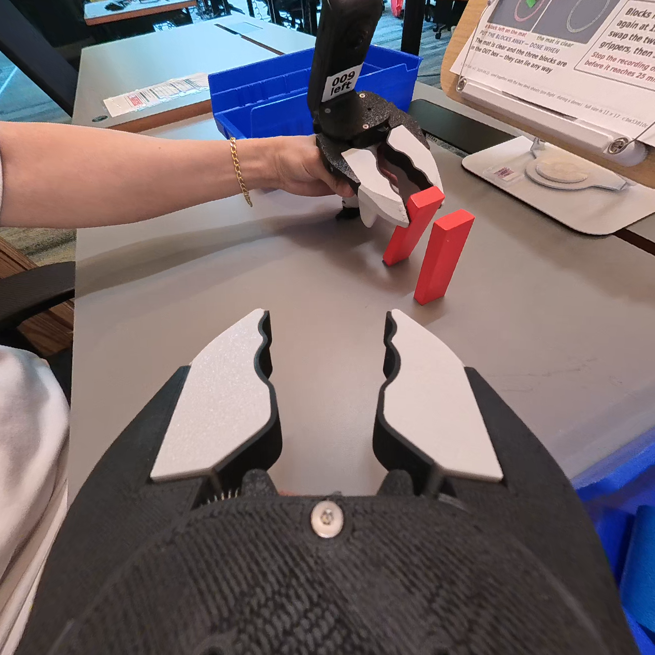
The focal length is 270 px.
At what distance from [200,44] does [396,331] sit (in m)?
1.491

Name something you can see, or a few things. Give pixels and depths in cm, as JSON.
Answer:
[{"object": "printed sheet", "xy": [553, 63], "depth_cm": 26.5}, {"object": "grey table", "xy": [248, 276], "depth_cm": 32.6}]

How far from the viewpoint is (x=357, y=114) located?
266mm

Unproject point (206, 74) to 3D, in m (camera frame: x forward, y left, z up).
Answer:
(0.781, 0.344, 0.719)

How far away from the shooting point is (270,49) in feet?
2.911

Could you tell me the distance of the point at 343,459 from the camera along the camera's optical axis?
8.07 inches

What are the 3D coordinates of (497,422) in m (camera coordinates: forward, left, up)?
(0.072, -0.045, -0.025)

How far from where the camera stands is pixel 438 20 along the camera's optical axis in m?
1.635

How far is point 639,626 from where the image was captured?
137 mm

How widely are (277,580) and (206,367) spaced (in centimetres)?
6.3

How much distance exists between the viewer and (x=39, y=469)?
260mm

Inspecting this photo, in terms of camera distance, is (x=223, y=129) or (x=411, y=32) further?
(x=411, y=32)

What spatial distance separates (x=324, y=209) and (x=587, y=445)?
0.371 m

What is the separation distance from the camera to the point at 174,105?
25.25 inches

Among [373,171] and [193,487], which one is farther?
[373,171]

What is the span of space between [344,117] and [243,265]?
0.618 ft

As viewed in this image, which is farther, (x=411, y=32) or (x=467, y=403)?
(x=411, y=32)

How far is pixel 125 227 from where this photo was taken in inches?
15.97
